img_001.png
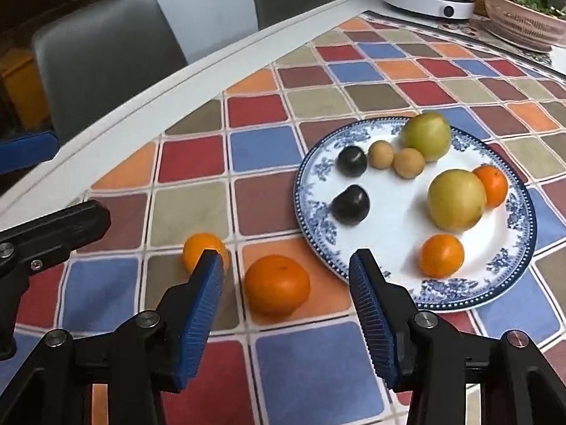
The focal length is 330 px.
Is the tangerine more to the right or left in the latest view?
right
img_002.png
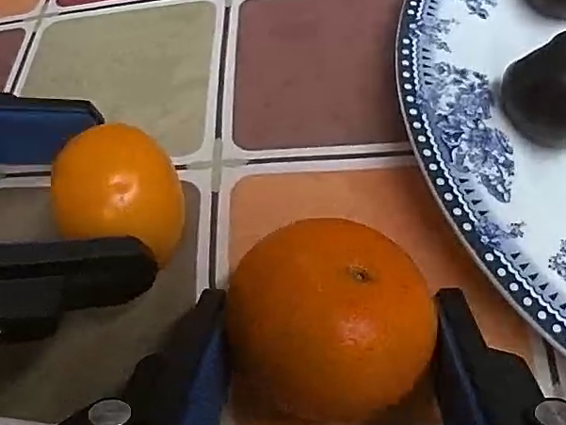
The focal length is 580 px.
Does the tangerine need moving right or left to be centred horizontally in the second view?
right
